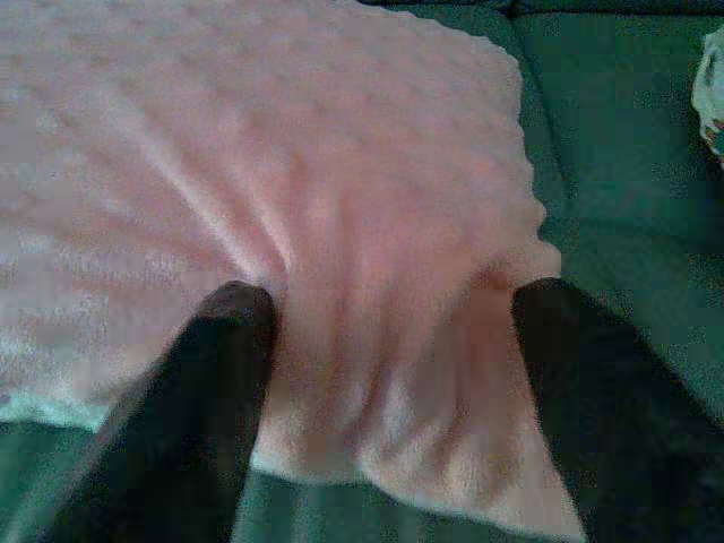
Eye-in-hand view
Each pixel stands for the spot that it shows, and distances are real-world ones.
The estimated distance from the spot at pixel [582, 380] to the spot at pixel [311, 229] is 6.4 cm.
Straight-line distance, the spot at pixel [444, 295] to the spot at pixel [10, 306]: 9.5 cm.
The z-distance from the camera to the spot at pixel [324, 416] is 9.4 cm.
